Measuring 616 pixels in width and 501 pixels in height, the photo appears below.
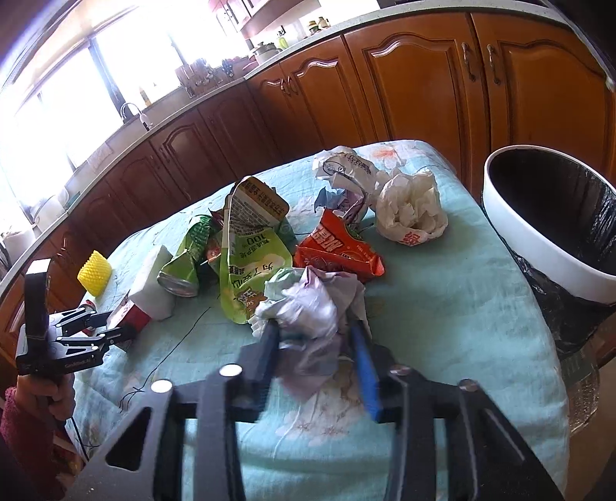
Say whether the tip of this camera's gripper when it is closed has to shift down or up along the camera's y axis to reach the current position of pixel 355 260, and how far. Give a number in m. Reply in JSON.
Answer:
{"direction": "up", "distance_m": 0.039}

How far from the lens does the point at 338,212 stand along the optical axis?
169 millimetres

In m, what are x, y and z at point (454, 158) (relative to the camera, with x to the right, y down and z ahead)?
(0.455, -0.341, 0.612)

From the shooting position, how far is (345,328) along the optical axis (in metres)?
0.11

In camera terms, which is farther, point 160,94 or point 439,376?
point 160,94

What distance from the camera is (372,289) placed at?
157 mm

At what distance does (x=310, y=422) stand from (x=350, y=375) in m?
0.04

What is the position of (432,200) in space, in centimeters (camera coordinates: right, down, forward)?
(8.8, -4.7, 15.6)

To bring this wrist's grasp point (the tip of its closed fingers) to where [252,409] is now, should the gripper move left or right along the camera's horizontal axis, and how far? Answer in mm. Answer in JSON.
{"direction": "left", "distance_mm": 20}

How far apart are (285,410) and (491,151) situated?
76.1 centimetres

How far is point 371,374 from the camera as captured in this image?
7.5cm

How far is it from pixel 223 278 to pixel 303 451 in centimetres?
14.3

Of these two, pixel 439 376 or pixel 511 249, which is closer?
pixel 439 376

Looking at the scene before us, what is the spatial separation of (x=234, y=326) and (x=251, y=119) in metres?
1.52

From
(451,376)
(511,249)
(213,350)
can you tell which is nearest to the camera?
(451,376)

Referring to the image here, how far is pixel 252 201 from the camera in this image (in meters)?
0.19

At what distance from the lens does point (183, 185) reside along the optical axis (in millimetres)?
1269

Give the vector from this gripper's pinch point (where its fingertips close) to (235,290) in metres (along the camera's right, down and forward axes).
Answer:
(-0.055, -0.019, 0.030)

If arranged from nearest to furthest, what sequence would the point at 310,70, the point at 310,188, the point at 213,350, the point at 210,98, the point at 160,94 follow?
the point at 213,350, the point at 310,188, the point at 310,70, the point at 210,98, the point at 160,94

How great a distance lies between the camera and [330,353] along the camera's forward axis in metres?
0.11

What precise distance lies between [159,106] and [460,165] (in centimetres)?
194.8

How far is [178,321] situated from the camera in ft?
0.70

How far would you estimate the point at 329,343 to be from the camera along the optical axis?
0.10m

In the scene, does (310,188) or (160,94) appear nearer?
(310,188)

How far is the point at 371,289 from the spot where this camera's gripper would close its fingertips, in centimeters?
5.1

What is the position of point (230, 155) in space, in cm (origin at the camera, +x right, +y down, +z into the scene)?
(-53.2, -69.6, 134.0)

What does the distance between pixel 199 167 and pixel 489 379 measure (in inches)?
62.02
